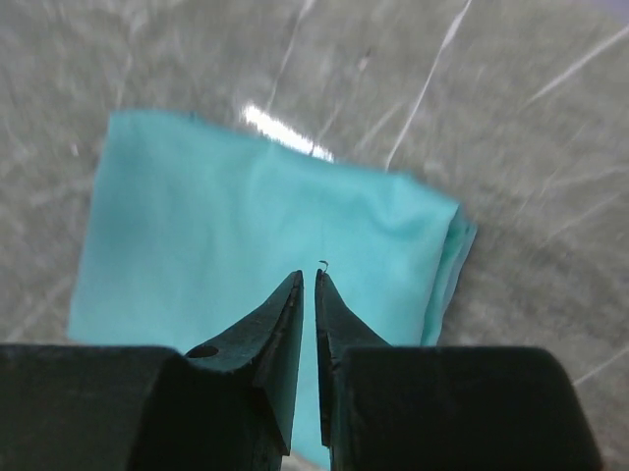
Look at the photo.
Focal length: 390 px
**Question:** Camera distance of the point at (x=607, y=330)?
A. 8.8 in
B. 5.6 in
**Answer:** A

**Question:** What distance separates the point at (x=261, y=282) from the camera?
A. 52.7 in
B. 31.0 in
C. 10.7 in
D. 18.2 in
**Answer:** C

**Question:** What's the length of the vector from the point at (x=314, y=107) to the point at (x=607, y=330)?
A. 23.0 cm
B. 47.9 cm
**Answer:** A

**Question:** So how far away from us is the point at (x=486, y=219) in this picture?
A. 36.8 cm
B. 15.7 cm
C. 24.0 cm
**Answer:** C

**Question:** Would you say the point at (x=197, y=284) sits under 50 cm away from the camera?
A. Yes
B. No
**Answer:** A

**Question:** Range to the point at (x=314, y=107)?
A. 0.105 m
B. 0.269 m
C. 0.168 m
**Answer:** B

